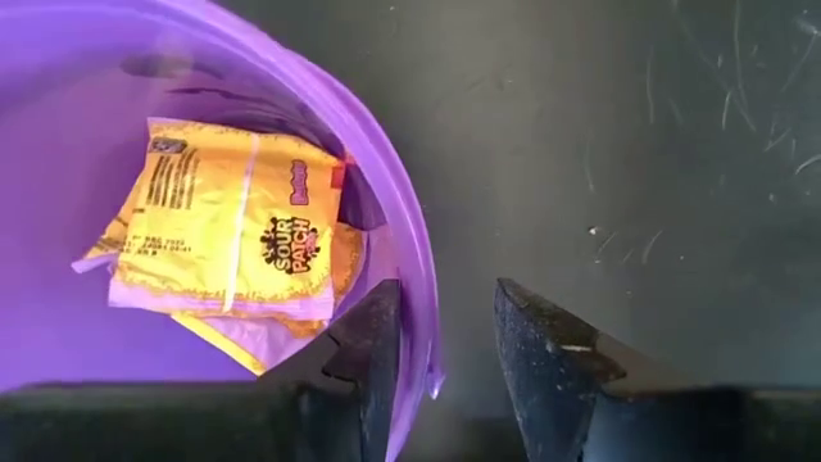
- How far forward along the tool axis does the yellow Sour Patch packet at pixel (226, 249) sit relative to the gripper's fingertips? Measure in centimetres.
- 1.3cm
- The yellow Sour Patch packet at pixel (226, 249): left or right of the hand?
a: right
b: left
- b
